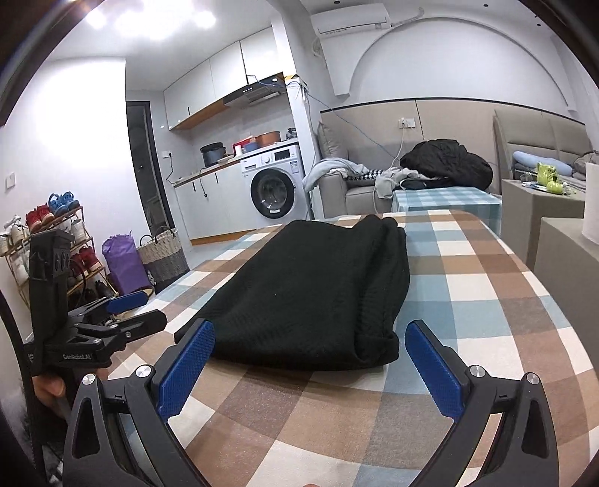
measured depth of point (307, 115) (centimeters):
200.7
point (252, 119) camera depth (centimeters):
287.1
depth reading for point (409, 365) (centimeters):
16.9
